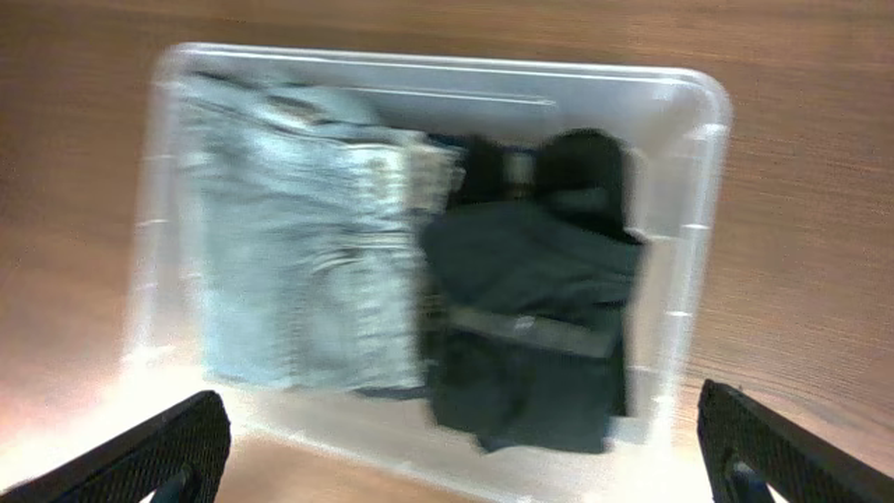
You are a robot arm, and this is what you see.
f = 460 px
the garment at [317, 186] lateral side vs the fingertips = left
the garment at [317, 186] ahead of fingertips along the approach axis = 27.8 cm
